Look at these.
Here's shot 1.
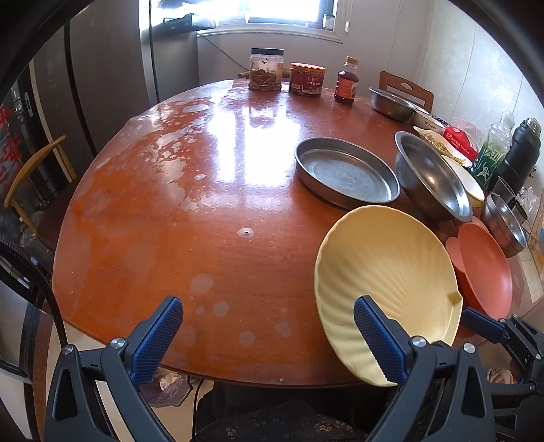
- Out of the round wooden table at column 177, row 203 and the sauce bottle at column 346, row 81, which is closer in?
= round wooden table
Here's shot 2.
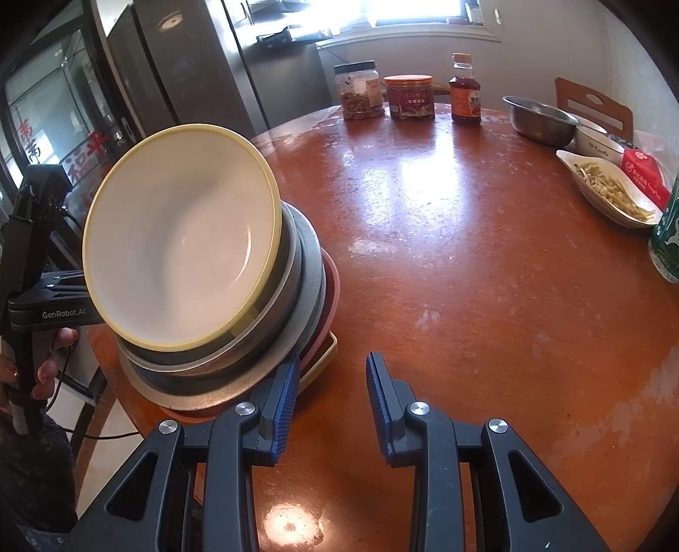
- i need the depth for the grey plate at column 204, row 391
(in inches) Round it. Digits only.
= 4
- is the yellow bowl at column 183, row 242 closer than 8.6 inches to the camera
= Yes
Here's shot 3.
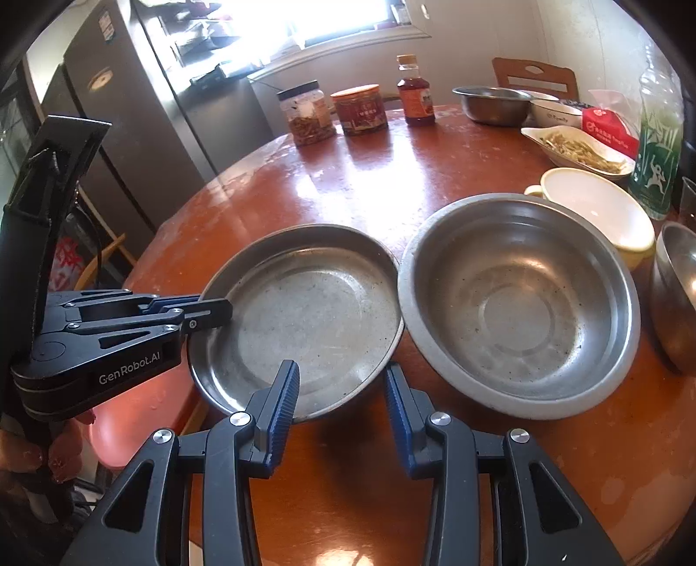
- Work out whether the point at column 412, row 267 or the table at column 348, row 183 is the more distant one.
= table at column 348, row 183
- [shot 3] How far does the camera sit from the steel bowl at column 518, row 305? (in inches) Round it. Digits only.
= 6
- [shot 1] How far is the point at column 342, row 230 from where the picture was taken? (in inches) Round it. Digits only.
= 6
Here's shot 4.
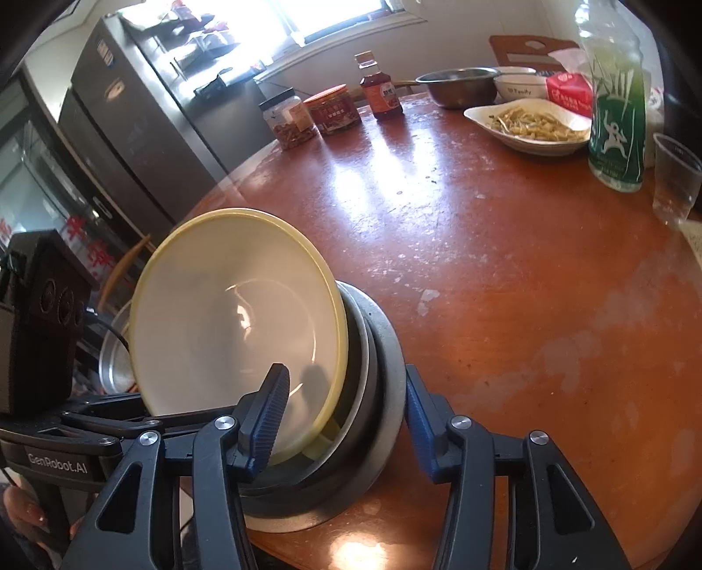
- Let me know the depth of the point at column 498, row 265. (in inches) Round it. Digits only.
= 7
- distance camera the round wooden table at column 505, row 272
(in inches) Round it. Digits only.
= 6
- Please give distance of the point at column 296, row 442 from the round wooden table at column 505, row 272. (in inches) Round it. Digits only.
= 6
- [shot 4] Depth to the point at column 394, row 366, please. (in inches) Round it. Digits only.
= 4
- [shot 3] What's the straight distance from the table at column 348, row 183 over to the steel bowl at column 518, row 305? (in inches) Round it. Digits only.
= 10
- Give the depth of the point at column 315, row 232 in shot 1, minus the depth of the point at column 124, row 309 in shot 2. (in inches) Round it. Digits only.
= 4
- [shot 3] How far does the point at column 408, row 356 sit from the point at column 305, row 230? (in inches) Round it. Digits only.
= 4
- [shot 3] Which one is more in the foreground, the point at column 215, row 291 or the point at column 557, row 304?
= point at column 557, row 304
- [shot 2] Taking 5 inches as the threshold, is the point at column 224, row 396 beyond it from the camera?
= No
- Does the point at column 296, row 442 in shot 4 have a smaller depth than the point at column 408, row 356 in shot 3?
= Yes
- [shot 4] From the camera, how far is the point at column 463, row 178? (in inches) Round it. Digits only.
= 9
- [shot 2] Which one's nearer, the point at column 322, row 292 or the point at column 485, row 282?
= point at column 322, row 292
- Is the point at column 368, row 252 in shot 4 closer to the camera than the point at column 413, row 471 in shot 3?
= No
